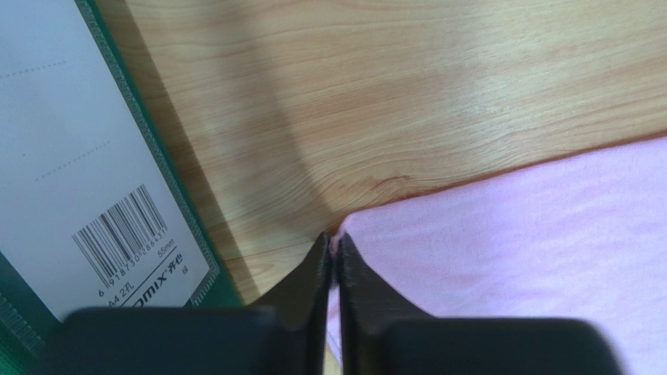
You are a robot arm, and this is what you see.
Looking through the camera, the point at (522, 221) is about 14.8 centimeters away.
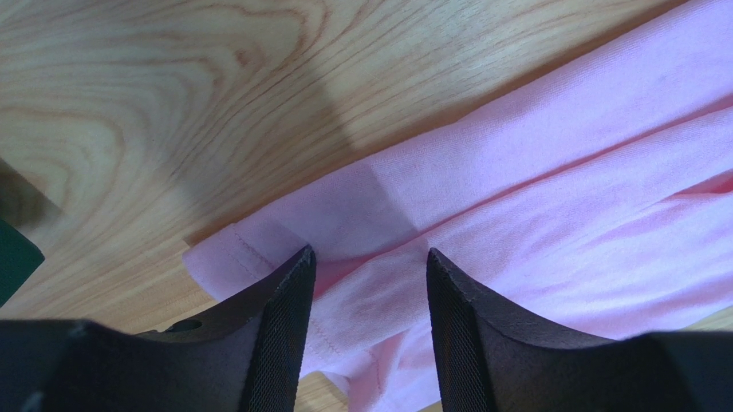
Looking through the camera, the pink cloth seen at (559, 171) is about 14.6 centimeters away.
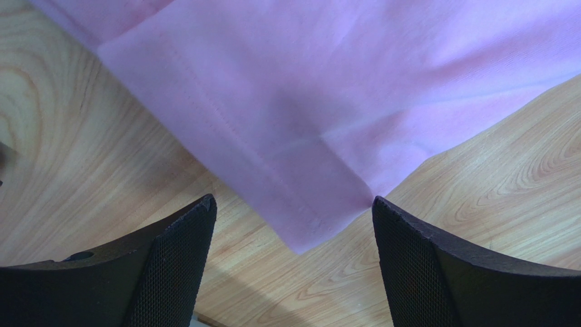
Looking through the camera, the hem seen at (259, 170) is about 14.8 centimeters away.
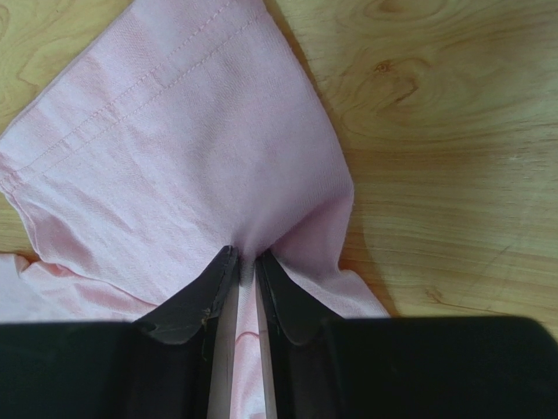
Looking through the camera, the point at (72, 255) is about 19.9 centimeters away.
